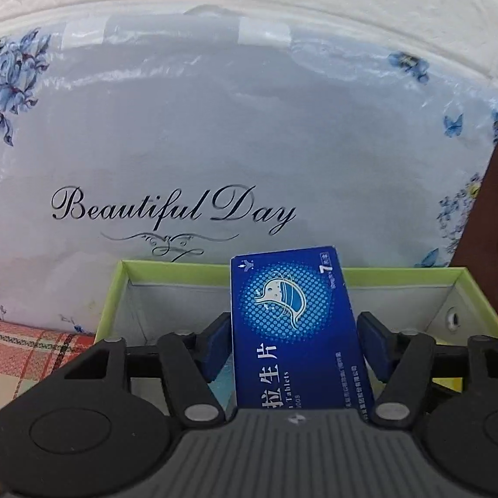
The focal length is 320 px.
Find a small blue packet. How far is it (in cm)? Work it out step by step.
Location: (297, 350)
Endpoints: (233, 342), (356, 331)
Size in the image = √((356 - 233)² + (342 - 331)²) = 123 px
Actual size ≈ 5.1 cm
Depth = focal length · actual size / size in the image = 320 · 5.1 / 123 = 13.3 cm
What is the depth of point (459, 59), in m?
0.194
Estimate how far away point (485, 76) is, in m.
0.203
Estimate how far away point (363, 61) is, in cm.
16.8
